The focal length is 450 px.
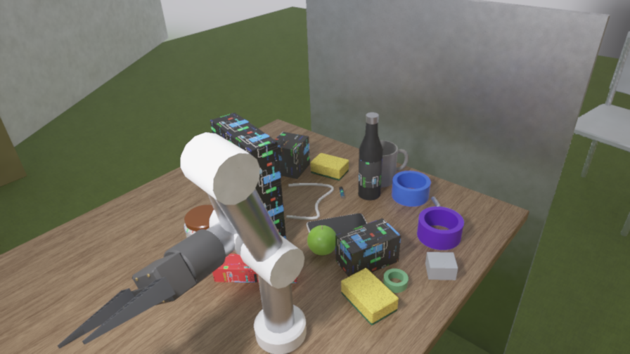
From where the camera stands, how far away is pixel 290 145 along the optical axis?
4.077 feet

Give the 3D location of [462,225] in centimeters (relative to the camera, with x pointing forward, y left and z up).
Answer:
(99.7, -32.9, -10.9)

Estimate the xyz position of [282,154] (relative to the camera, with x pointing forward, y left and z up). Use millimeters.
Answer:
(1243, 91, 64)

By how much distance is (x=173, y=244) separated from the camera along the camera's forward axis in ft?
3.449

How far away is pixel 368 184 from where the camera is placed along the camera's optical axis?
1145 millimetres

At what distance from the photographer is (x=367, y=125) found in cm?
107.7

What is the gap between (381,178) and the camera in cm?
116.0

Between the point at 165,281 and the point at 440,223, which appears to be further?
the point at 440,223

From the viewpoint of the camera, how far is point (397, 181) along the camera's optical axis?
3.882 ft

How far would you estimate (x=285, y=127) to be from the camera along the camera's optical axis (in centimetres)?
155.1

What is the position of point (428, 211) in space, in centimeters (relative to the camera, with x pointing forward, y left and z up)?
(104.7, -26.6, -8.0)

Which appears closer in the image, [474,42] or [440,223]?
[440,223]

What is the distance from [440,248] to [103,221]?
82.9 cm

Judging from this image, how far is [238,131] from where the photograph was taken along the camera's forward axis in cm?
91.3

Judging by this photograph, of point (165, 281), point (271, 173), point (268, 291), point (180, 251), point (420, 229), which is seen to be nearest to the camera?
point (165, 281)

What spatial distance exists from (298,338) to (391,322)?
0.183 metres

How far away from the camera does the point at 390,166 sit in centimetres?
119.1

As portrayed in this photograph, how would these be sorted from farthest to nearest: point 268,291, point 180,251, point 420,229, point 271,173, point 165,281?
point 420,229
point 271,173
point 268,291
point 180,251
point 165,281

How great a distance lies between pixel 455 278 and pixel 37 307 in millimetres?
851

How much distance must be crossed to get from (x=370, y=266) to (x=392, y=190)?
29.0cm

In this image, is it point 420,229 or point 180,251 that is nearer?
point 180,251

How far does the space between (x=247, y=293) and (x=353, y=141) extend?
0.893 metres

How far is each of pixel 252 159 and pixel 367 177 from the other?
2.001ft
